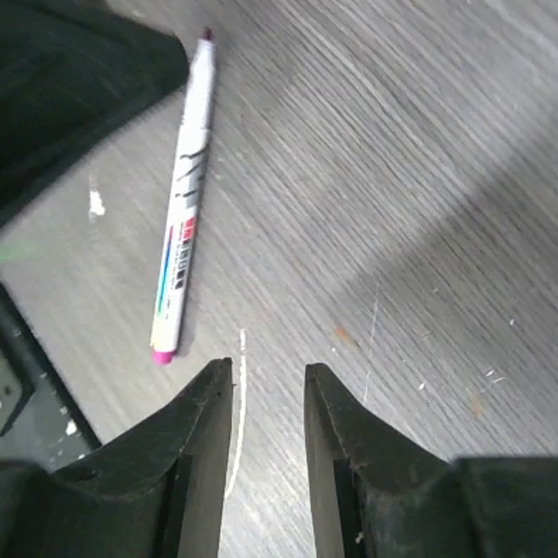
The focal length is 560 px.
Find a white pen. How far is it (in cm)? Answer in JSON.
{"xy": [202, 74], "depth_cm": 19.7}
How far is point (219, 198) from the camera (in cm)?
20.9
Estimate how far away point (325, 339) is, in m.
0.195
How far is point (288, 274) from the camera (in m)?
0.198
